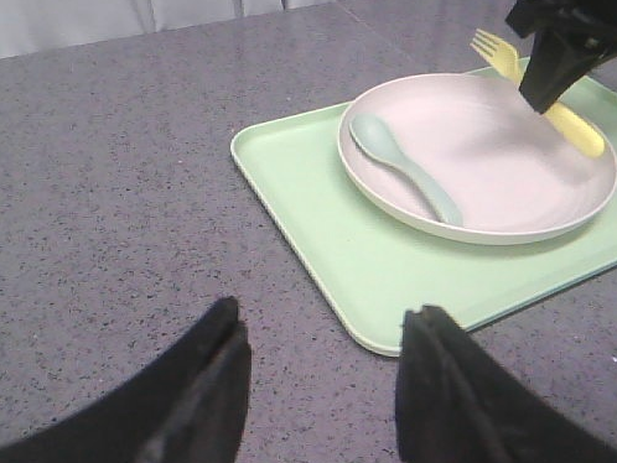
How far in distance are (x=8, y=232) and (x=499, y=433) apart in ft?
1.455

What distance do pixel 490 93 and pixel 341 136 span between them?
6.55 inches

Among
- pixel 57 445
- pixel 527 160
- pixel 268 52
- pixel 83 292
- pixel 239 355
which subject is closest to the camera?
pixel 57 445

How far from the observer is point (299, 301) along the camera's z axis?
15.73 inches

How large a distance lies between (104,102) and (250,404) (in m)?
0.361

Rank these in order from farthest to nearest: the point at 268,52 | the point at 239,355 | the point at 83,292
the point at 268,52, the point at 83,292, the point at 239,355

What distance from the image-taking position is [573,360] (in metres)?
0.366

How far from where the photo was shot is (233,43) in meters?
0.678

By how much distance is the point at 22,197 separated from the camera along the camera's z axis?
1.567 ft

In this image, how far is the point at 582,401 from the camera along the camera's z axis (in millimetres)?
346

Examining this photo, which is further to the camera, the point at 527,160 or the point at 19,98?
the point at 19,98

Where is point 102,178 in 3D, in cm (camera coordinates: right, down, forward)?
(-16.4, -4.2, 49.4)

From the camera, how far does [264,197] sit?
1.507 ft

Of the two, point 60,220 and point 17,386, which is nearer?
point 17,386

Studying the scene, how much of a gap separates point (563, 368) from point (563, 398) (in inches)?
0.82

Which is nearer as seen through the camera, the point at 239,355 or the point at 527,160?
the point at 239,355

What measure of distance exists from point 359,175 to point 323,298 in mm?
130

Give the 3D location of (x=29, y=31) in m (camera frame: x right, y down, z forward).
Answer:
(-0.292, -0.210, 0.648)

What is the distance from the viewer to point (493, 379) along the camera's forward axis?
89 mm

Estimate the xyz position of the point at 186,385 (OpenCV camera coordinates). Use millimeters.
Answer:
(-16, 21, 85)

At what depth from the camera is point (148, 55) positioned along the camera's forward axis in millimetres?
656

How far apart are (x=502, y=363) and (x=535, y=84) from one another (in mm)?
222

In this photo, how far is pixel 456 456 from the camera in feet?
0.293
